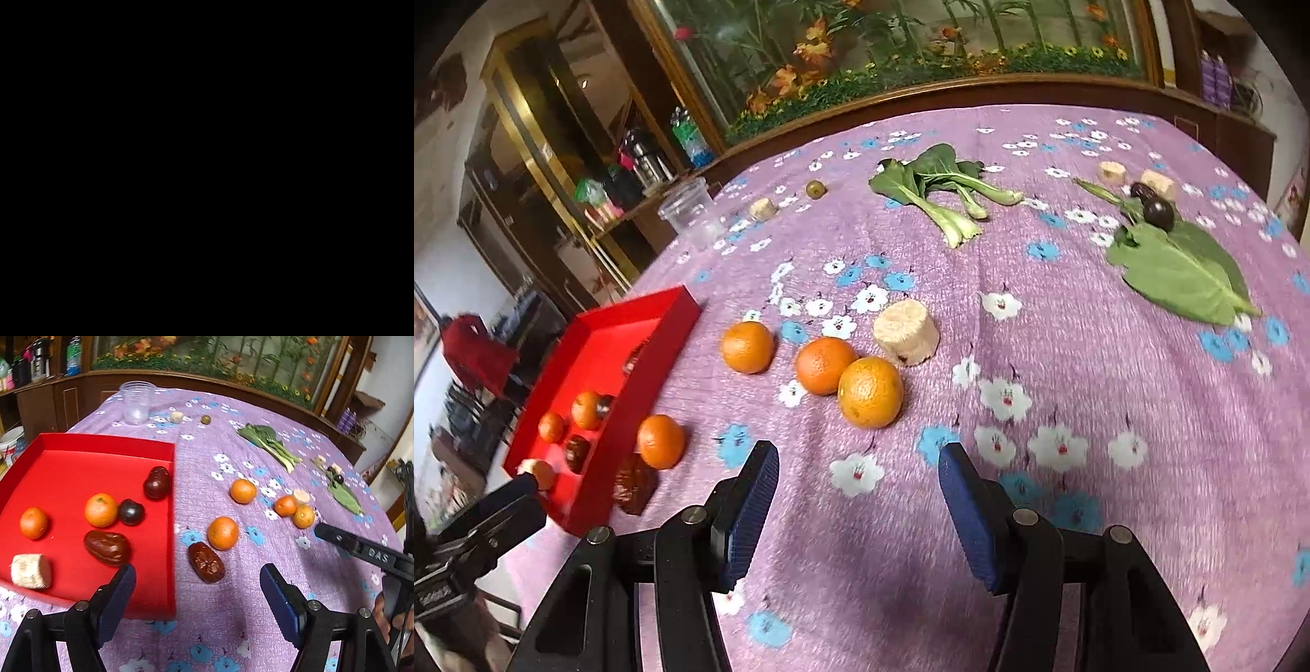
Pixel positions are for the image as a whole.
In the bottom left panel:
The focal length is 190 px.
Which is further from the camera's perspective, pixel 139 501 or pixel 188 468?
pixel 188 468

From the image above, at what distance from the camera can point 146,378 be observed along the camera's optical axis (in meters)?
1.04

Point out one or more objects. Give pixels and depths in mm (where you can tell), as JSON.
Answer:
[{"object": "brown date", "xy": [107, 548], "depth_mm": 145}, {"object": "dark red fruit", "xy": [157, 483], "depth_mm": 215}, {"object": "orange", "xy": [223, 533], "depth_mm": 190}, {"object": "pale chunk", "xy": [30, 571]}, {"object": "red tray", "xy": [105, 440], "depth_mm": 250}, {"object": "dark plum", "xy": [131, 512], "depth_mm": 186}]

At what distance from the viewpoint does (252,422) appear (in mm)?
544

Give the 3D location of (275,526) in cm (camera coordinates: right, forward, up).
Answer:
(9.4, 25.2, -3.0)

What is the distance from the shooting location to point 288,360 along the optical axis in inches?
41.66

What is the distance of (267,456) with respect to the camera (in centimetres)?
38.9

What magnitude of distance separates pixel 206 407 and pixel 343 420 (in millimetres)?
1400

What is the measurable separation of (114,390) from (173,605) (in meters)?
1.42

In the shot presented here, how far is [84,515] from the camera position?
0.18 meters

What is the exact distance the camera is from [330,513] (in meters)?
0.32

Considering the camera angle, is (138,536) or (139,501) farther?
(139,501)

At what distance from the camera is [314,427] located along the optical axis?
1343mm

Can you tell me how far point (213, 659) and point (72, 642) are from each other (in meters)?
0.13

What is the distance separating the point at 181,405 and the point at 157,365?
2.908ft

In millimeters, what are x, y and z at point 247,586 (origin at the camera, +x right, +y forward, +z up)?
(42, 182, -84)

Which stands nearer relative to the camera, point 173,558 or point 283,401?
point 173,558

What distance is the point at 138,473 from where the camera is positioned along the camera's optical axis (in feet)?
0.84
